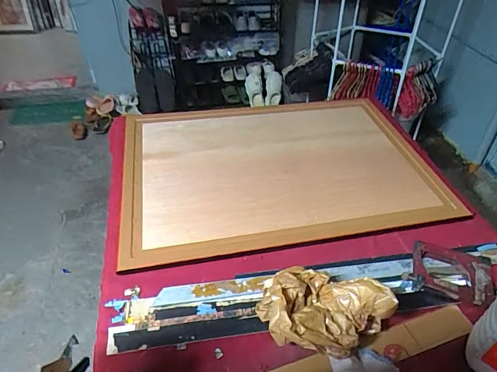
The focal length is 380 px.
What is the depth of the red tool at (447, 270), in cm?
79.3
